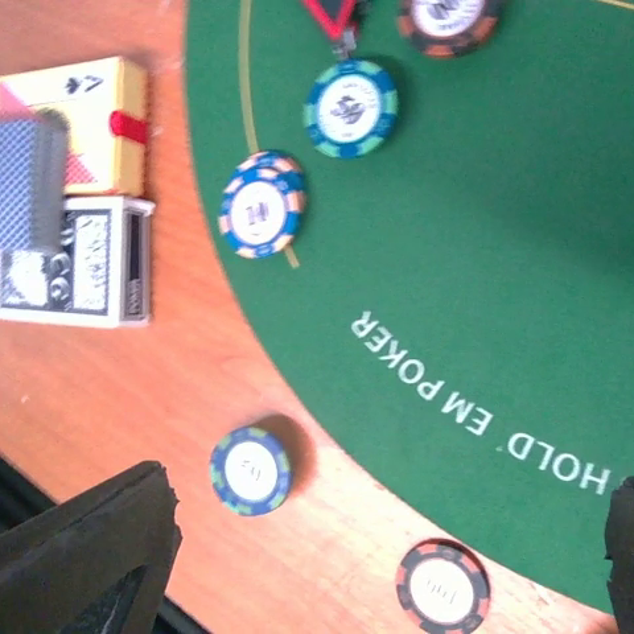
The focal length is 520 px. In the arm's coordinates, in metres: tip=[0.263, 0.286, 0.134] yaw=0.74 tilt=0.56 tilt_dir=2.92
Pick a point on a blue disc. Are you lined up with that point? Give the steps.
Blue disc: pixel (248, 465)
Going straight down, the gripper lands at: (496, 401)
Gap right in the picture ≈ -0.109 m
Gap up in the picture ≈ -0.035 m
Picture right, in the arm's axes = (cos(yaw), sin(yaw)) = (cos(0.74), sin(0.74)) = (0.738, 0.674)
Picture up, in the arm's axes = (-sin(yaw), cos(yaw)) = (-0.674, 0.738)
Move = gap right · picture right + gap up · picture up = -0.109 · (0.738, 0.674) + (-0.035) · (-0.674, 0.738) = (-0.057, -0.099) m
New position = tip + move = (0.263, 0.286) + (-0.057, -0.099) = (0.206, 0.187) m
Distance to move = √((-0.057)² + (-0.099)²) = 0.114 m
Lined up (within 0.02 m)? 0.114 ≥ 0.02, so no
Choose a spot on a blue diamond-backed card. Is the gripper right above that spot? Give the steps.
Blue diamond-backed card: pixel (13, 157)
Going straight down, the gripper lands at: (496, 401)
Gap right in the picture ≈ -0.227 m
Gap up in the picture ≈ 0.109 m
Picture right, in the arm's axes = (cos(yaw), sin(yaw)) = (cos(0.74), sin(0.74)) = (0.738, 0.674)
Picture up, in the arm's axes = (-sin(yaw), cos(yaw)) = (-0.674, 0.738)
Move = gap right · picture right + gap up · picture up = -0.227 · (0.738, 0.674) + 0.109 · (-0.674, 0.738) = (-0.241, -0.073) m
New position = tip + move = (0.263, 0.286) + (-0.241, -0.073) = (0.022, 0.213) m
Distance to move = √((-0.241)² + (-0.073)²) = 0.252 m
Lined up (within 0.02 m)? 0.252 ≥ 0.02, so no
